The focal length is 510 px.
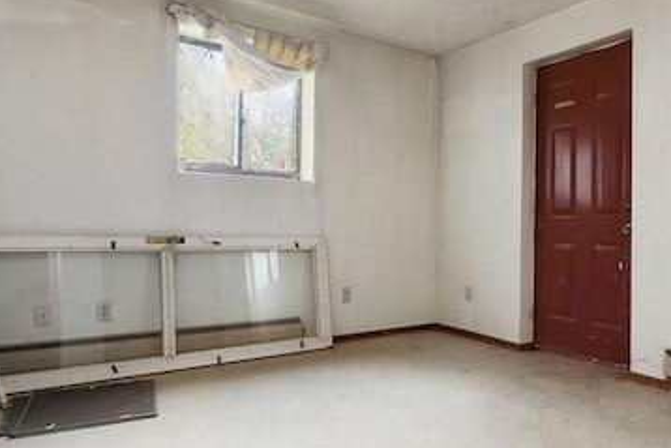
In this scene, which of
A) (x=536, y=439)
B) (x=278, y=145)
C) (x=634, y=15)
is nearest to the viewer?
(x=536, y=439)

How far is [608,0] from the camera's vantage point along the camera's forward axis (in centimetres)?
290

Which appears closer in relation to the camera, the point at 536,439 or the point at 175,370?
the point at 536,439

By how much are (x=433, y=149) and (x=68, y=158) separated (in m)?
2.64

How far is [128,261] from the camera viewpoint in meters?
3.38

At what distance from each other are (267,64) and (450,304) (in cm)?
237

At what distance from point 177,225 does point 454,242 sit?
6.94 ft

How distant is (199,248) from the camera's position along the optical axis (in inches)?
138

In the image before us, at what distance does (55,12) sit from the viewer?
3180 millimetres

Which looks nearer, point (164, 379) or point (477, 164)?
point (164, 379)

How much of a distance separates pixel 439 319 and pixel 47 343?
2.74 metres

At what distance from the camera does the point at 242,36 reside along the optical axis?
357 cm

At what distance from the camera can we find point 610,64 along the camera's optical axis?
9.86 ft

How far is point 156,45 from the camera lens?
342 centimetres

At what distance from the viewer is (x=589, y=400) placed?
245cm

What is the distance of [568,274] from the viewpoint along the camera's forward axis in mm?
3324

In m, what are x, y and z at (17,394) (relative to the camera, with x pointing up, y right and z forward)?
(-0.85, -1.54, 2.98)

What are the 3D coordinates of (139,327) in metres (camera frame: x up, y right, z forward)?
(-0.61, -1.12, 3.38)

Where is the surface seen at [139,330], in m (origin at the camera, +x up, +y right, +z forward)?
(-0.63, -1.12, 3.37)

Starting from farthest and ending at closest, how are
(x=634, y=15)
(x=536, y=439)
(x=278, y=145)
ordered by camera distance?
(x=278, y=145) > (x=634, y=15) > (x=536, y=439)

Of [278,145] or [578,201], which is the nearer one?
[578,201]

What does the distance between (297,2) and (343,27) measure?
19.4 inches

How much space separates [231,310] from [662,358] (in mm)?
2690
